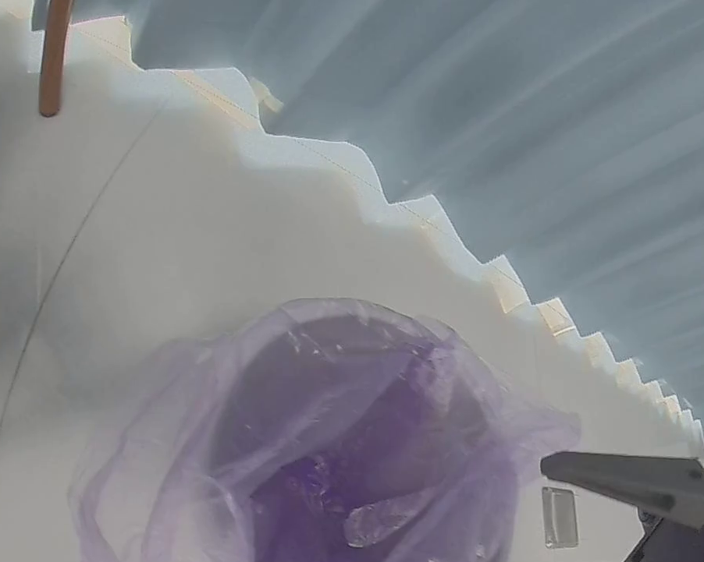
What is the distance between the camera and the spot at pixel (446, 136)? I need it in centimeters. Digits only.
57.9
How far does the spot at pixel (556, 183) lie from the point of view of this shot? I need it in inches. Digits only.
23.9
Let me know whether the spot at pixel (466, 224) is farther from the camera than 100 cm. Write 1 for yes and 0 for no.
0
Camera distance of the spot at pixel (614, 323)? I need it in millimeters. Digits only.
855
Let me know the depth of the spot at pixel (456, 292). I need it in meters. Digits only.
0.730
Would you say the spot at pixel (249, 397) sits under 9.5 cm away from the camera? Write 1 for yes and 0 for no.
0
